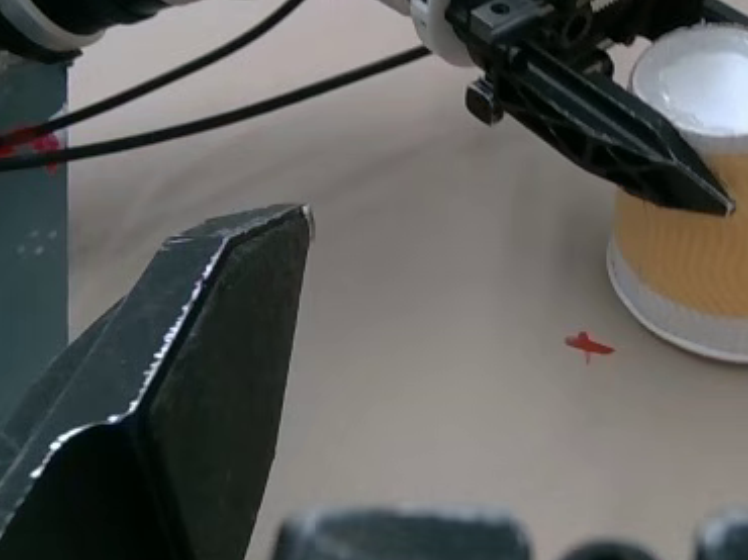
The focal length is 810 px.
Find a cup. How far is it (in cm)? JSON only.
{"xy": [718, 286], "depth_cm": 24.0}
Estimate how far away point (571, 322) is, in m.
0.273
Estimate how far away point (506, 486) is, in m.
0.234
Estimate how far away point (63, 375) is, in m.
0.063
